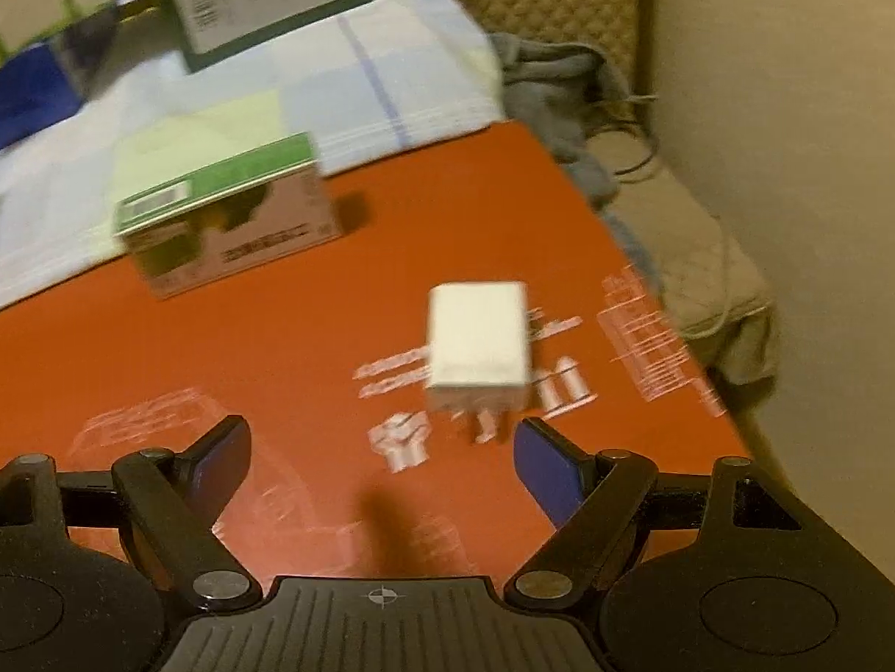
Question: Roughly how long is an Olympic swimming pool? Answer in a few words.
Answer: 50 metres

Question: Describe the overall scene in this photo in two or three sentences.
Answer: A black two-fingered gripper is seen from above a reddish-orange surface printed with white symbols and lettering. A white plug adapter and a small green and pinkish box lie ahead of it, with a checked cloth behind them. To the right, beyond the edge of the surface, are some grey fabric, a tan quilted cover and a plain wall.

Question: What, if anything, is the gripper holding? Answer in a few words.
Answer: Nothing; its jaws are empty.

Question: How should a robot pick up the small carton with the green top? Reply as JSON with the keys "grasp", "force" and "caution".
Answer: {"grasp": "close the jaws across its narrow width", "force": "gentle", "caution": "avoid crushing the carton"}

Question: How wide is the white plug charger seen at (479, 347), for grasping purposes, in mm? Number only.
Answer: 42

